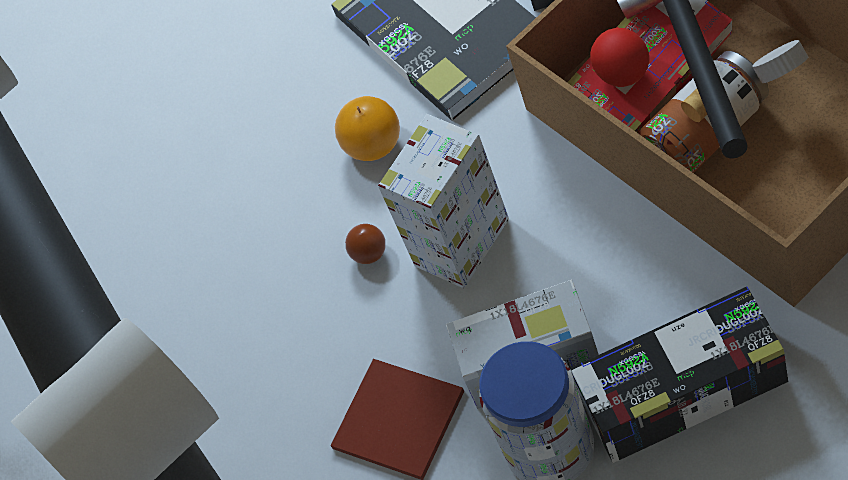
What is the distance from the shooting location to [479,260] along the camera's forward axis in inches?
80.66

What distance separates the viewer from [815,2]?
6.661ft

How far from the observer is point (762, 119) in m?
2.063

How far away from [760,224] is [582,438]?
0.867 feet

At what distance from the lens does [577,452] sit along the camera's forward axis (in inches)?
73.61

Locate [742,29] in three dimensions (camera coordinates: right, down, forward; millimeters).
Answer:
(344, -227, 2126)

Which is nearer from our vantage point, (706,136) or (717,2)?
(706,136)

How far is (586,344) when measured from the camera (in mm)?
1920

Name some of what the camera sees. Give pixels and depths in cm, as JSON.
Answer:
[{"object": "tile", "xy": [397, 419], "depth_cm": 197.4}, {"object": "book", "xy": [440, 43], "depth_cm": 218.1}]

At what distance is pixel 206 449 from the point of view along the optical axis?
2016mm

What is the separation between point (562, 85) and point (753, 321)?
0.317 m

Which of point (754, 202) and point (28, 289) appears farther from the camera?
point (754, 202)

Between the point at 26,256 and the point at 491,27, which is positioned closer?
the point at 26,256

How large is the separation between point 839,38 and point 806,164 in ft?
0.458

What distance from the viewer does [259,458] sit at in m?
1.997

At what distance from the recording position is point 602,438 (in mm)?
1888

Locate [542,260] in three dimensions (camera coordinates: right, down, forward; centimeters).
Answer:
(12.3, 2.1, 204.0)

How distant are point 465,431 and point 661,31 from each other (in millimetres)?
474
